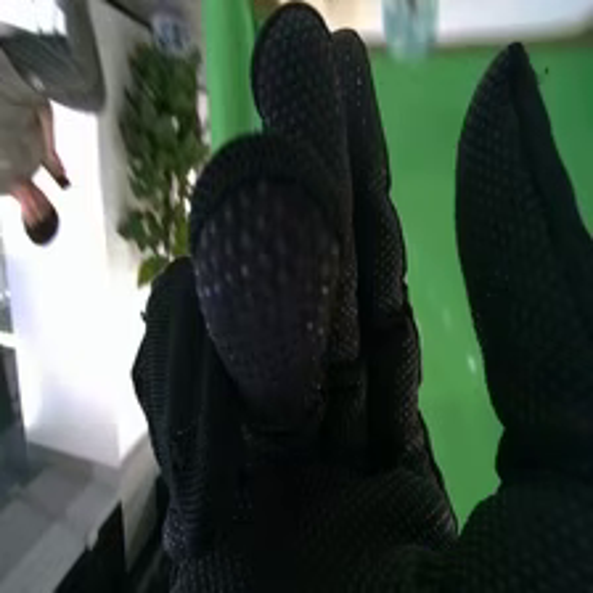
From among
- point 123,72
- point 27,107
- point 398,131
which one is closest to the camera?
point 398,131

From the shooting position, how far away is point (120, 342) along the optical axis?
2.778 m

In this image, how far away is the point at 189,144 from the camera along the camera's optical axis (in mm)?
2734

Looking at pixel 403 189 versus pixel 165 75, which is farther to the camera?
pixel 165 75

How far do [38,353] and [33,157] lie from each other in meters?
1.388

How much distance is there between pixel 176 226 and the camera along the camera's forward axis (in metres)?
2.842

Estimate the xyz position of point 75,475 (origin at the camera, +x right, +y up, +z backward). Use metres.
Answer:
(-2.202, -1.000, -2.912)

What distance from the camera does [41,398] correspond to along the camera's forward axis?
284.3 cm

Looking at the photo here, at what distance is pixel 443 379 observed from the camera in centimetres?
125.1

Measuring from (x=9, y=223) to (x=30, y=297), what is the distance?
1.302 feet

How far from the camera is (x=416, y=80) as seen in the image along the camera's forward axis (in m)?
1.122

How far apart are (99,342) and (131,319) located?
0.282m

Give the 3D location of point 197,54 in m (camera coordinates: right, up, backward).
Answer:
(-0.911, 1.204, -2.650)

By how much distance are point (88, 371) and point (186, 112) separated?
5.344 ft

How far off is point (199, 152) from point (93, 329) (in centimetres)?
131.9

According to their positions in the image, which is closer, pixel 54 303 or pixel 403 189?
pixel 403 189

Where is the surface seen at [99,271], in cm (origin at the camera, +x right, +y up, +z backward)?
(-176.5, 11.4, -261.6)

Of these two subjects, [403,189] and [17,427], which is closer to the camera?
[403,189]

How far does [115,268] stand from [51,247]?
554 millimetres

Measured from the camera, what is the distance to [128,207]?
9.009 ft

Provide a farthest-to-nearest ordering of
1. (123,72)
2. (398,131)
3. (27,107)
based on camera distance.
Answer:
(123,72)
(27,107)
(398,131)

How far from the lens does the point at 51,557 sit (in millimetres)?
2411

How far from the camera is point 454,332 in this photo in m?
1.220
